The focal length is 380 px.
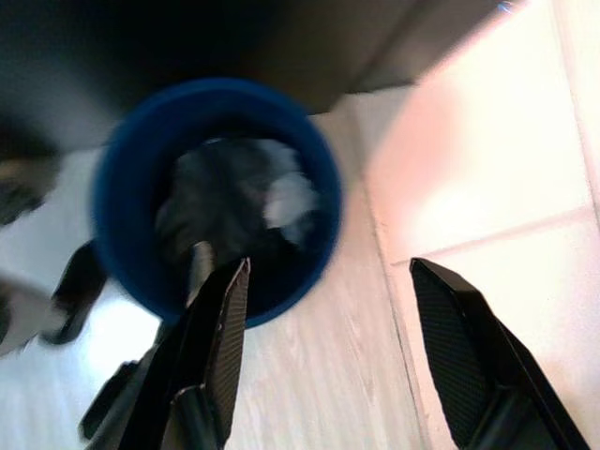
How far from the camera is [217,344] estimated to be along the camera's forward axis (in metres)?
0.076

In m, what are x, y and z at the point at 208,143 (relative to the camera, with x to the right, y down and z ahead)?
(-0.138, -0.115, 0.569)

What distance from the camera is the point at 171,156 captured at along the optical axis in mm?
546

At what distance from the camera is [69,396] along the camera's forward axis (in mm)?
583

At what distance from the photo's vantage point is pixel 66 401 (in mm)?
582

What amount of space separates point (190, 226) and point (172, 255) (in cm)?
5.1

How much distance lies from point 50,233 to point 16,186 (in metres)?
0.092

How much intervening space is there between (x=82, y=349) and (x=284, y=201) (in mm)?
393

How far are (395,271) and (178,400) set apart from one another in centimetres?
64.3

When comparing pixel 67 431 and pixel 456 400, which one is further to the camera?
pixel 67 431

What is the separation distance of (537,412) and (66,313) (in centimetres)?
53.8

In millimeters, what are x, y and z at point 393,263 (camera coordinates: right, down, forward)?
(166, 77, 677)

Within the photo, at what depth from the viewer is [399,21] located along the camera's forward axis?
0.405 metres

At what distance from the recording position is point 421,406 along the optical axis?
0.661 metres

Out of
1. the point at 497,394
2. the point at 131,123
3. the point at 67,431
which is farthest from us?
the point at 67,431

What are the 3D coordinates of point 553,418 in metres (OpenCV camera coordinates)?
(0.044, 0.034, 0.066)

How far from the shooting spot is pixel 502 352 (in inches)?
2.97

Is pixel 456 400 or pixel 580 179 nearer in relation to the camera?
pixel 456 400

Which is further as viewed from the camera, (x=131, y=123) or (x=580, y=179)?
(x=580, y=179)

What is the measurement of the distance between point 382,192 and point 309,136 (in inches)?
9.62

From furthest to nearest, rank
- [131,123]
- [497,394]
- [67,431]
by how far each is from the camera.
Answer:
[67,431], [131,123], [497,394]

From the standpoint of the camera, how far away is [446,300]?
0.091m

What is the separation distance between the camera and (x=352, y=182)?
0.675 meters
